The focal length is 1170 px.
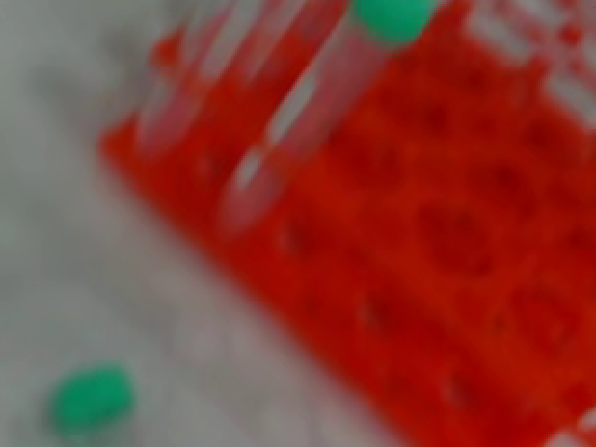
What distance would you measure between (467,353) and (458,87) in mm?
109

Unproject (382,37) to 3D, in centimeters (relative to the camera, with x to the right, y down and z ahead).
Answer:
(2.2, -4.7, 30.0)

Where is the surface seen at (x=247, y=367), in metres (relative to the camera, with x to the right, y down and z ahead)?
(-0.016, 0.045, 0.368)

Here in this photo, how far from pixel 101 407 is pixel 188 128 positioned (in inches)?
3.59

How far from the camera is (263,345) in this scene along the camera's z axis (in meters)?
0.377

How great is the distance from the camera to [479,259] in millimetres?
380

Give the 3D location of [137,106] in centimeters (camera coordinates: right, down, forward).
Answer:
(-5.7, -4.2, 41.5)

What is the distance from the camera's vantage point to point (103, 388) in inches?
13.17

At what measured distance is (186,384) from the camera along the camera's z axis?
0.353 m

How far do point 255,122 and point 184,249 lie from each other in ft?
0.185

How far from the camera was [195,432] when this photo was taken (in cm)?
34.4

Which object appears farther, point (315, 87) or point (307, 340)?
point (307, 340)

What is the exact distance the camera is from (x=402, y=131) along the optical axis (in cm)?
39.9

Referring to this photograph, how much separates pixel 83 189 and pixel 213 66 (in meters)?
0.067

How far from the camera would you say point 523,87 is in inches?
17.75

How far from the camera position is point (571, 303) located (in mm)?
387

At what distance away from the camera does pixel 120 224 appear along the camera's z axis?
0.378m

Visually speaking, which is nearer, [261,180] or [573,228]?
[261,180]

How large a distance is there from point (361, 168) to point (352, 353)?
5.9 cm

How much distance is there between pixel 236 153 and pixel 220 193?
0.014 m

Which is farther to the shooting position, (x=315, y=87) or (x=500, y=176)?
(x=500, y=176)
